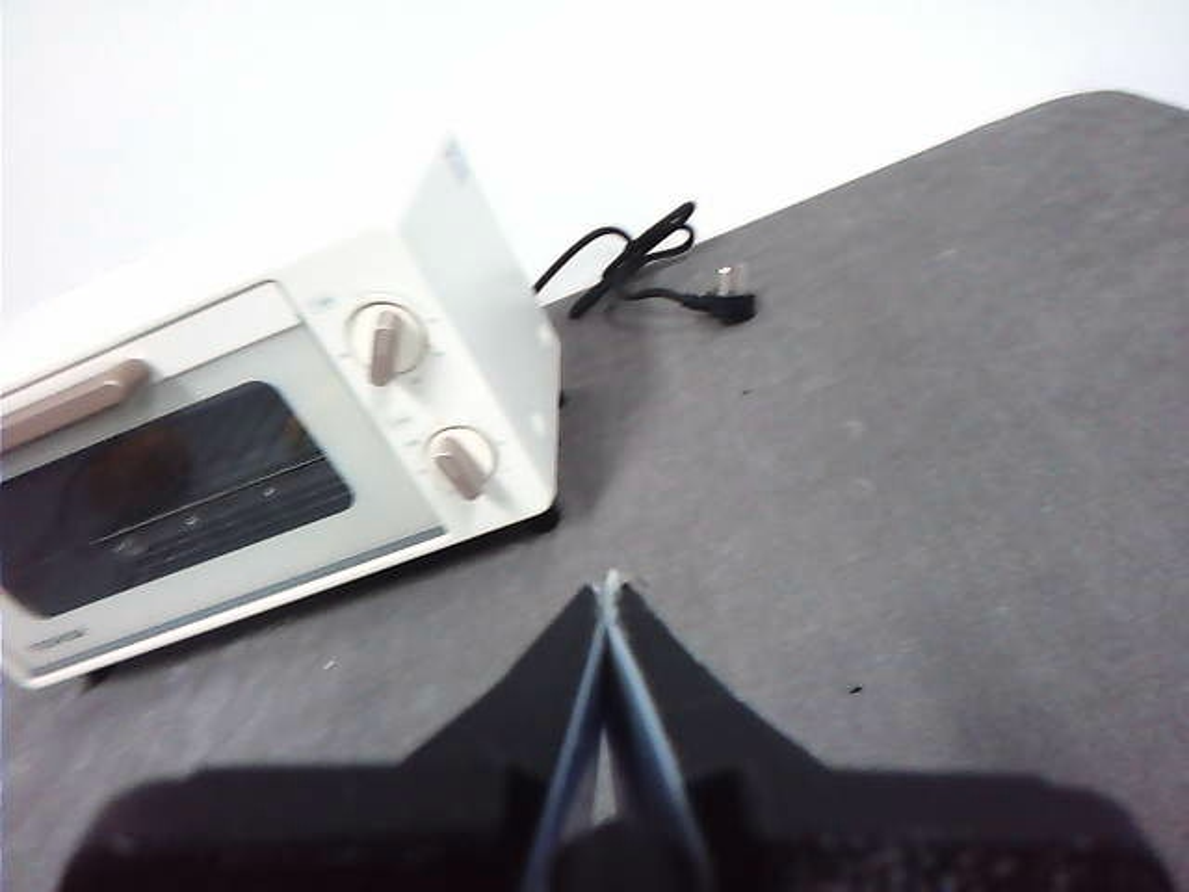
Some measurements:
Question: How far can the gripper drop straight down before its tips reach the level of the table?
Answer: Roughly 19.2 centimetres

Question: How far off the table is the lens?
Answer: Roughly 28.0 centimetres

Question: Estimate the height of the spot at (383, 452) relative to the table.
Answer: Roughly 9.5 centimetres

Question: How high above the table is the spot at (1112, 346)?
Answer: Roughly 0.0 centimetres

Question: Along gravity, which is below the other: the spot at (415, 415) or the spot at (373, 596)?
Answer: The spot at (373, 596)

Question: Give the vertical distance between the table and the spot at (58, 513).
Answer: Roughly 12.7 centimetres

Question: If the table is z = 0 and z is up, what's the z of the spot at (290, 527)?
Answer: Roughly 6.9 centimetres

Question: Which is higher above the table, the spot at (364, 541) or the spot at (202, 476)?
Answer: The spot at (202, 476)

